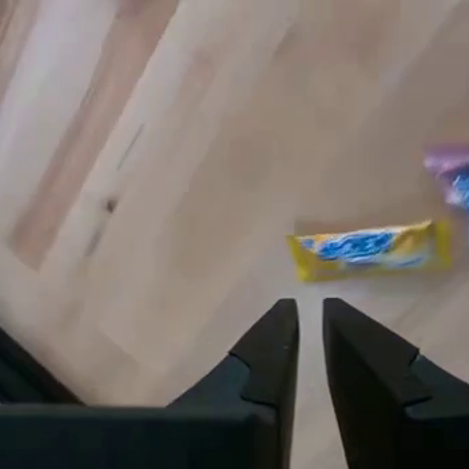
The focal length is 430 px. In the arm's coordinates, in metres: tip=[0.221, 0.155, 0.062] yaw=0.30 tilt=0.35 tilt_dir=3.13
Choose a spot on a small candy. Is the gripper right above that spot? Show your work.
Small candy: at (404, 247)
Spot straight below the gripper: (359, 251)
Error right in the picture ≈ 0.017 m
Error up in the picture ≈ 0.003 m
Picture right, in the arm's axes = (cos(yaw), sin(yaw)) = (cos(0.30), sin(0.30)) = (0.955, 0.296)
Picture up, in the arm's axes = (-sin(yaw), cos(yaw)) = (-0.296, 0.955)
Move = error right × picture right + error up × picture up = 0.017 × (0.955, 0.296) + 0.003 × (-0.296, 0.955) = (0.015, 0.008) m
Goal = tip + move = (0.221, 0.155) + (0.015, 0.008) = (0.236, 0.163) m
Length of the move = √(0.015² + 0.008²) = 0.017 m
Lined up (within 0.02 m)? 0.017 < 0.02, so yes
